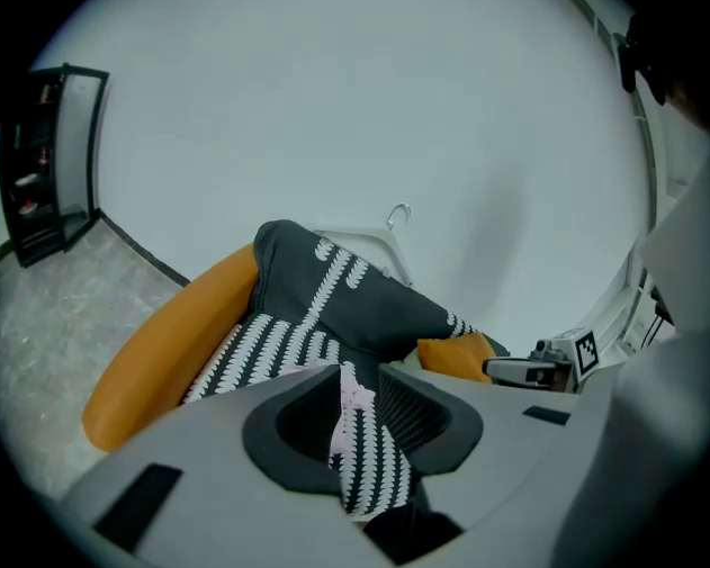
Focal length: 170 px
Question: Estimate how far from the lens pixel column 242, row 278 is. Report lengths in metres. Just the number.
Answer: 0.389

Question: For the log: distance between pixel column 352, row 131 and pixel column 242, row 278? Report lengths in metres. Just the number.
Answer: 0.489

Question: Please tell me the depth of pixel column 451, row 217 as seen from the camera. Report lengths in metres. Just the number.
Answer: 0.463

